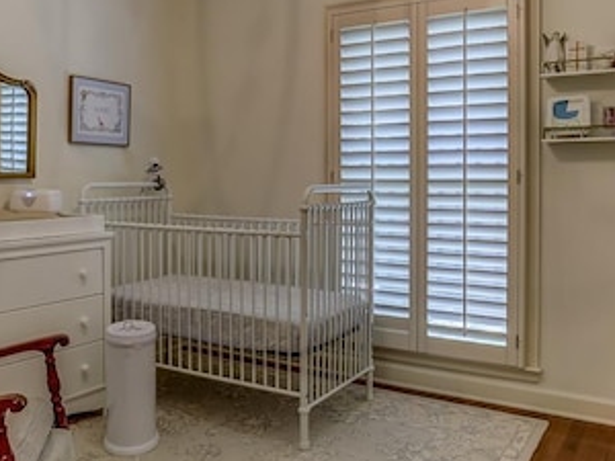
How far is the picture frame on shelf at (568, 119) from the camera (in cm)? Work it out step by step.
Edges: (545, 116), (592, 116)
Actual size ≈ 21.3 cm
Size in pixels = 592 - 545 = 47 px
Focal length ≈ 640 px
Distance from the camera = focal length × actual size / size in pixels = 640 × 21.3 / 47 = 290.0 cm
